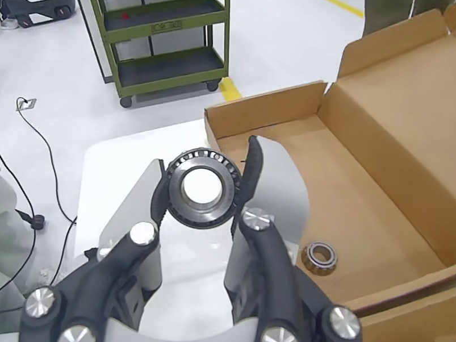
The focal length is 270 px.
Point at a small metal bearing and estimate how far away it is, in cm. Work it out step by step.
Position in the image: (319, 258)
Edge pixels: (307, 245), (331, 271)
Apparent size = √((331 − 307)² + (271 − 245)²) = 35 px
True size ≈ 3.7 cm
Depth = focal length × true size / apparent size = 270 × 3.7 / 35 = 28.5 cm
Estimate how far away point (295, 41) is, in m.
1.883
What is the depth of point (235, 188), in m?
0.118
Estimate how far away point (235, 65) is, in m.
1.772
